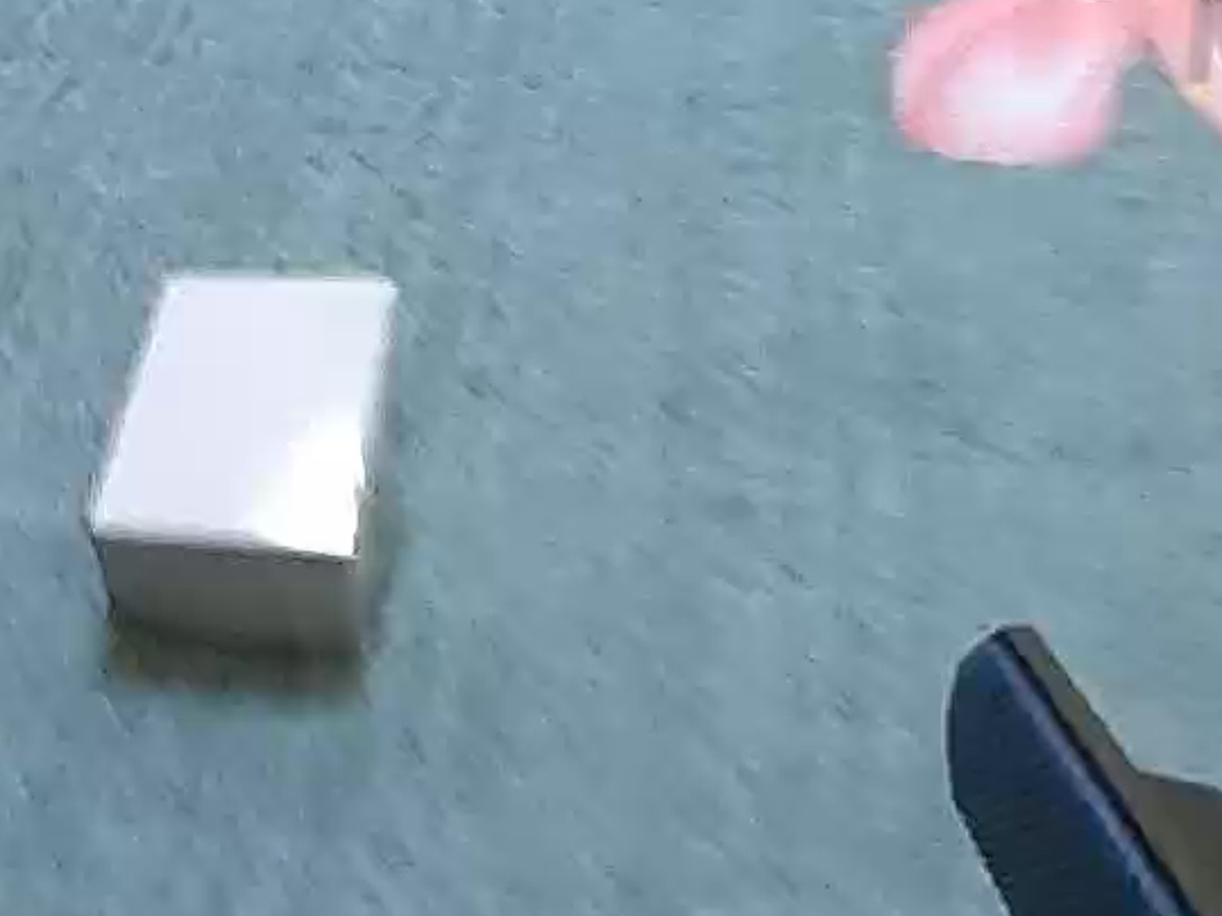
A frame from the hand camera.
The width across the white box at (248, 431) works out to 3.7 centimeters.
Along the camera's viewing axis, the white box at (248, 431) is 18.7 centimeters out.
